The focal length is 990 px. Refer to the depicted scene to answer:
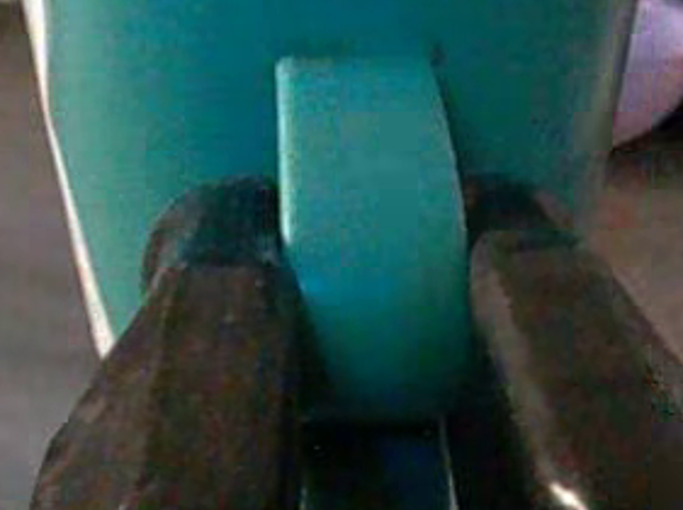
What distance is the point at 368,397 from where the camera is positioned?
7.7 centimetres

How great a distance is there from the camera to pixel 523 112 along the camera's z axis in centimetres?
10.0

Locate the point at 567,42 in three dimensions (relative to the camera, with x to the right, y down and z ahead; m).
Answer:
(0.023, -0.022, 0.099)

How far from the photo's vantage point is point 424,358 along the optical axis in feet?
0.249

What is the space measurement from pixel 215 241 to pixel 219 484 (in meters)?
0.026

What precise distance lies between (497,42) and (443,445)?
0.123 ft

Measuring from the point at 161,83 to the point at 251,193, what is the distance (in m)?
0.016

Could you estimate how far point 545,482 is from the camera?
0.199 feet

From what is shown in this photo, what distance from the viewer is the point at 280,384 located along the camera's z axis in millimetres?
65

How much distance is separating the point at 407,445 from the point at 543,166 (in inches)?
1.51

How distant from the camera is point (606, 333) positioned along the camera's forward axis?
0.227 ft

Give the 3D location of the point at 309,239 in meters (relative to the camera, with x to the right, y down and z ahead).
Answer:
(-0.003, -0.001, 0.076)

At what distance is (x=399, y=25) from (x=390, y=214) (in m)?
0.021

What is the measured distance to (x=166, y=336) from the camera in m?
0.069

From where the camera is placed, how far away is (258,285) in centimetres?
7.3

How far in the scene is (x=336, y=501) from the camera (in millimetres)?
88

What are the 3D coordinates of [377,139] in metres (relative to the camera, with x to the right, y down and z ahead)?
(0.003, -0.010, 0.081)
